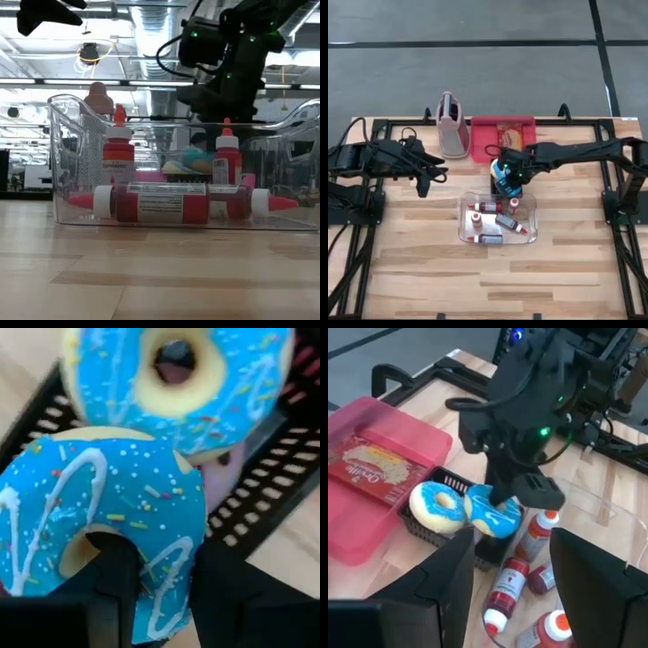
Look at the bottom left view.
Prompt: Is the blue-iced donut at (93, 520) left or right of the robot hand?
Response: left

